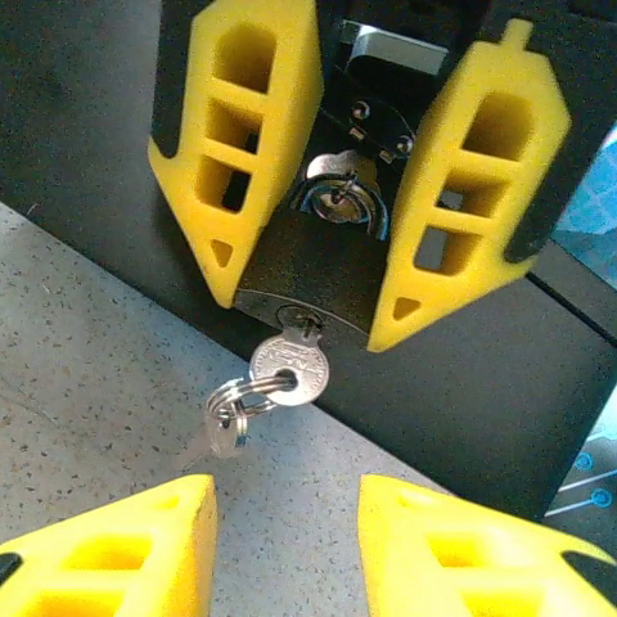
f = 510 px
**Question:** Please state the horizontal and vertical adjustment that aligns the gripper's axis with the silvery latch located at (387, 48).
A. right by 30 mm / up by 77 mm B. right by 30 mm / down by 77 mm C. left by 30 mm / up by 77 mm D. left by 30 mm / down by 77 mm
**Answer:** A

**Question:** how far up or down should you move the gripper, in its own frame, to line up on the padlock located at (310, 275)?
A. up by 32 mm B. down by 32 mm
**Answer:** A

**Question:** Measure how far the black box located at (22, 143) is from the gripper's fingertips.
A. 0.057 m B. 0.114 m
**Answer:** B

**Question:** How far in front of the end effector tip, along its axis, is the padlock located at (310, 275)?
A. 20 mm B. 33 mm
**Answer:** B

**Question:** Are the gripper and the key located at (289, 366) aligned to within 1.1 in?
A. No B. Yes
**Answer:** B

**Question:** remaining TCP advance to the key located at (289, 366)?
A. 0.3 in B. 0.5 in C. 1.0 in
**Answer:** C

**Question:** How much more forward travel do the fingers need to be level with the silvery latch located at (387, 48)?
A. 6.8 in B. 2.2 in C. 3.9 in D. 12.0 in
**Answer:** C

